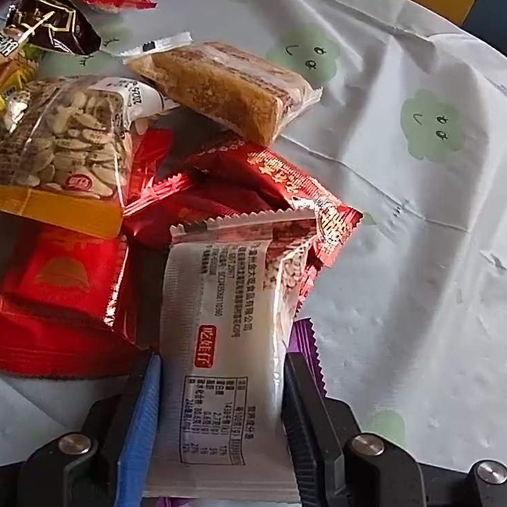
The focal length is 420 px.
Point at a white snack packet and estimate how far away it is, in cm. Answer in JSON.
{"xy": [234, 271], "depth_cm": 12.0}
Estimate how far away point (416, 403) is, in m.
0.15
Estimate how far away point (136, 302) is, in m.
0.15
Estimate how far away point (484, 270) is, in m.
0.19
